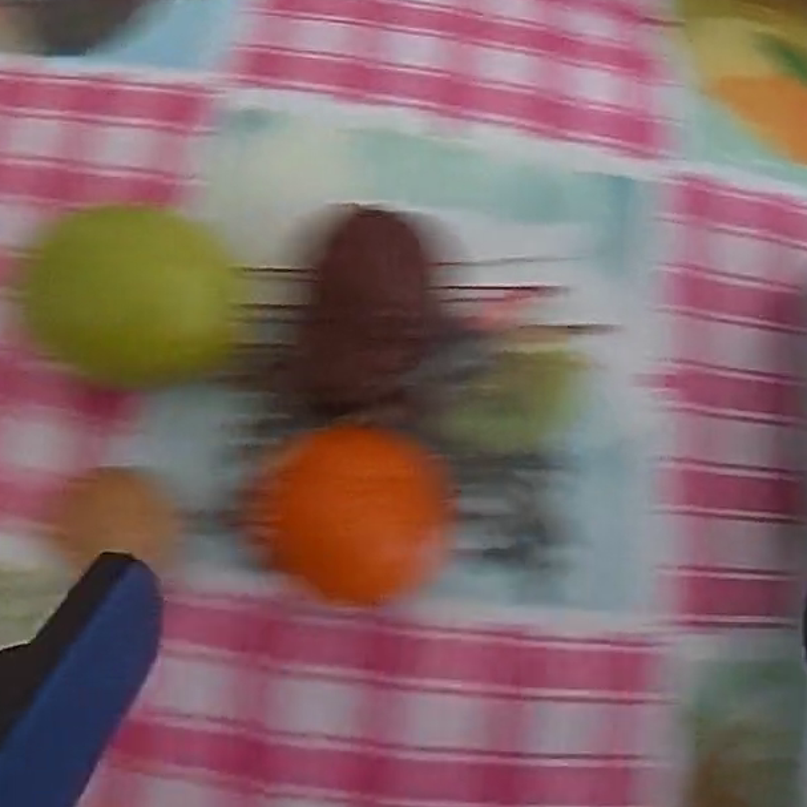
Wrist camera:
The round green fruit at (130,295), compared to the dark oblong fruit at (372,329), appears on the left side in the image.
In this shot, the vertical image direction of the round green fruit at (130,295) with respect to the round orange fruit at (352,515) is up.
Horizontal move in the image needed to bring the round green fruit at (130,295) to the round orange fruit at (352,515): right.
